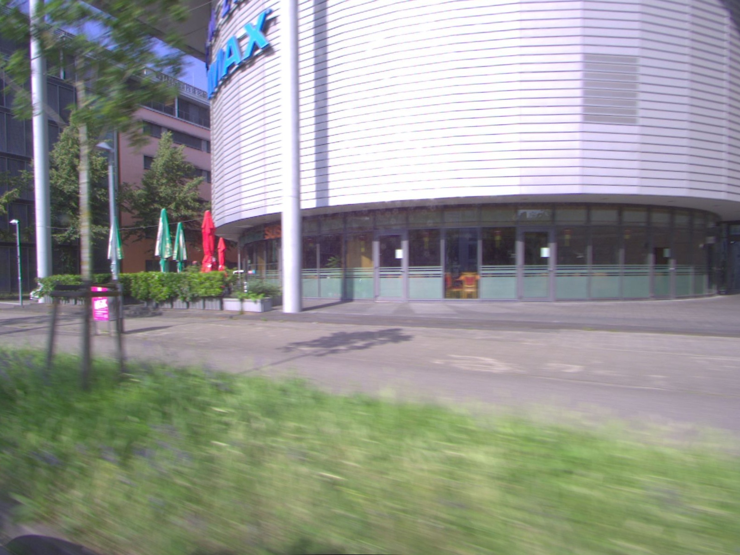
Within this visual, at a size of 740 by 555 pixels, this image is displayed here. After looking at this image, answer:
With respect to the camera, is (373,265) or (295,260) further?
(373,265)

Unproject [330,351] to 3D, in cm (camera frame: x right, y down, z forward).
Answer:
(-73, 130, 825)

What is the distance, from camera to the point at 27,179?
111 feet

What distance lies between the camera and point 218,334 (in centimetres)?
1067

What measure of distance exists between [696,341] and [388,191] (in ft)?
29.9

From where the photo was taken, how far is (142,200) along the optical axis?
39.4m

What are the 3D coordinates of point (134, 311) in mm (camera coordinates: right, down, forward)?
(-9130, 1244, 17098)

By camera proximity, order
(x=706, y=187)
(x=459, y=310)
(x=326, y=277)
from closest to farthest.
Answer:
1. (x=459, y=310)
2. (x=706, y=187)
3. (x=326, y=277)

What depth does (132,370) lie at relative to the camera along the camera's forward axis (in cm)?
526

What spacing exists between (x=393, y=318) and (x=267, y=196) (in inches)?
319

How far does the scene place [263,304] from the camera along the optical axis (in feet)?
48.5

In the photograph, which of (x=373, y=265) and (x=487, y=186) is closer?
(x=487, y=186)

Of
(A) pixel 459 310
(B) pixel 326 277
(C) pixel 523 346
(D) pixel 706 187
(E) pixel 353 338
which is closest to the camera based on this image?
(C) pixel 523 346

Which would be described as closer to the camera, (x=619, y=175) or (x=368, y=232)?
(x=619, y=175)

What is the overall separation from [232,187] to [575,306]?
14248 millimetres

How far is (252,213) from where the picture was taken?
59.8 feet

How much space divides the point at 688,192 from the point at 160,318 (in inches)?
689

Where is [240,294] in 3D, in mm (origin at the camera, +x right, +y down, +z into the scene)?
(-4336, 544, 14983)

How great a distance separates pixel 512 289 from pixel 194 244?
3634 cm

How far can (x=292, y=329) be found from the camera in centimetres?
1116

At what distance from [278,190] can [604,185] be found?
1100 centimetres

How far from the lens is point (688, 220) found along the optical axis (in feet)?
72.5

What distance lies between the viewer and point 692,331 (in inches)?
363
